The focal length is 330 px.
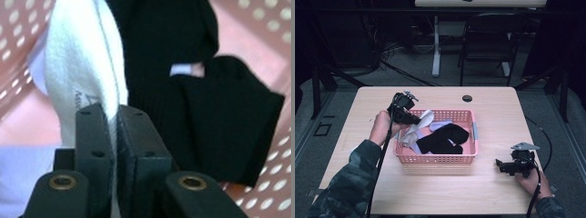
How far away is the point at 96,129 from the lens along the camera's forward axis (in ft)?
0.316

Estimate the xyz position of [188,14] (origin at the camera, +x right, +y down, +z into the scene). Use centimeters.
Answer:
(3.4, -7.8, 28.8)

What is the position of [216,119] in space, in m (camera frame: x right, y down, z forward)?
(0.049, 0.008, 0.249)

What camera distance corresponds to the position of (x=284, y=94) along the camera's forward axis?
0.986ft

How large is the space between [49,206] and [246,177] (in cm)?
19.7

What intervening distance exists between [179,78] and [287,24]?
0.316ft

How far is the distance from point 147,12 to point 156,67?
0.179 feet

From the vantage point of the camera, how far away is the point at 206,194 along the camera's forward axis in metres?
0.074

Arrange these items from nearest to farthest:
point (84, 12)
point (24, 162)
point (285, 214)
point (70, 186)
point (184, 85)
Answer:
point (70, 186) < point (84, 12) < point (285, 214) < point (24, 162) < point (184, 85)

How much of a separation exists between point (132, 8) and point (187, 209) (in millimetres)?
218

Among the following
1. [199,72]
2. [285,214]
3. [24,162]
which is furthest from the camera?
[199,72]

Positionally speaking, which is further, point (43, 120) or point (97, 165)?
point (43, 120)

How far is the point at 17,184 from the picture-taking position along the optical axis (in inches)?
8.70

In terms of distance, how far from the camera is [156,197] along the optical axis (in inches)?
3.32

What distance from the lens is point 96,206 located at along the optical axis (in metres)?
0.083

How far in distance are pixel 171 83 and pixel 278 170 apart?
0.303 feet

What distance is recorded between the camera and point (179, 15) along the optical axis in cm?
28.6

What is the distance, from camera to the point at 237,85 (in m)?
0.269

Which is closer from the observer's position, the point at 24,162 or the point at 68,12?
the point at 68,12

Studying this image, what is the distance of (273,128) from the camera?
0.266m

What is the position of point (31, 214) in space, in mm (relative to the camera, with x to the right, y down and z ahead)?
(-22, 21, 61)

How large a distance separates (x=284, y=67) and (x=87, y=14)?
0.767 feet

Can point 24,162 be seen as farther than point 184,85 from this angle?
No
